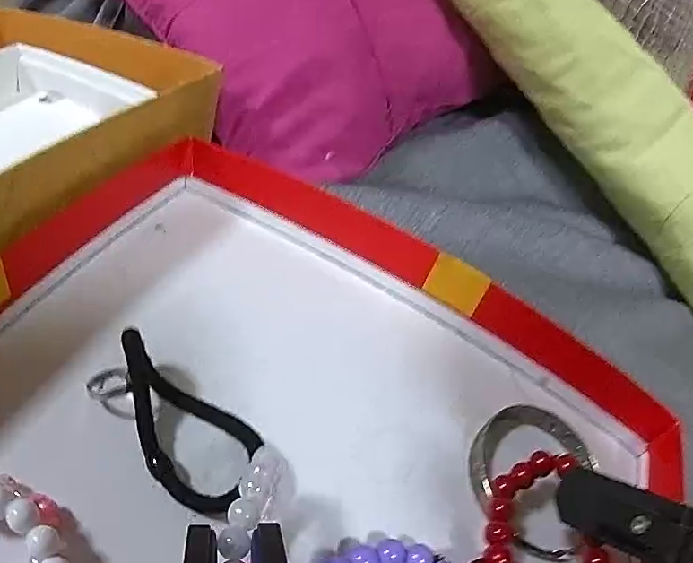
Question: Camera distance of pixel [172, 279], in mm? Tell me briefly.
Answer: Pixel [172, 279] has a depth from the camera of 216 millimetres.

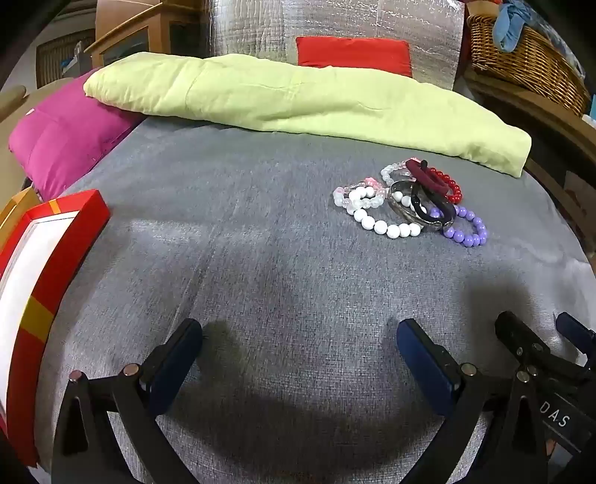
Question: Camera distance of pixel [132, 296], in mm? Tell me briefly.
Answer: Pixel [132, 296] has a depth from the camera of 119 millimetres.

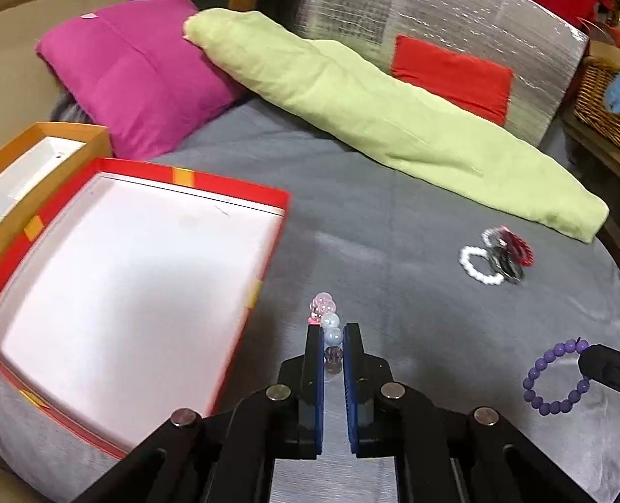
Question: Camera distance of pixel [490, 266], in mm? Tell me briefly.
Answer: Pixel [490, 266] has a depth from the camera of 340 millimetres.

